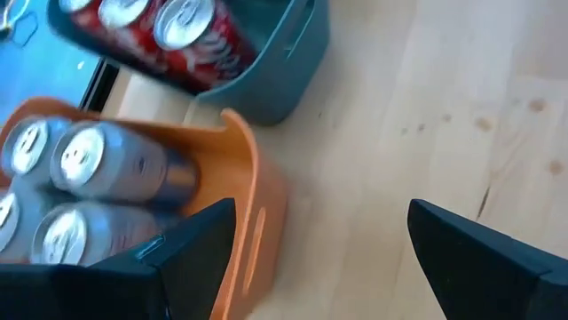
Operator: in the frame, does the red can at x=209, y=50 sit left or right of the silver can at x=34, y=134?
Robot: right
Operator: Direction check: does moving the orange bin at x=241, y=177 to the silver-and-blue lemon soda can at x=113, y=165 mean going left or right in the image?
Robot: left
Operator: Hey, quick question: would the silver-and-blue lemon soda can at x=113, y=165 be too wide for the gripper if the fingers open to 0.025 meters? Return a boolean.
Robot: true
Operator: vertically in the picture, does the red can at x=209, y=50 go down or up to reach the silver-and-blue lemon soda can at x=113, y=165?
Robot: down
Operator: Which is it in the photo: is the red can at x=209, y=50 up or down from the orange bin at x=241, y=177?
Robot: up
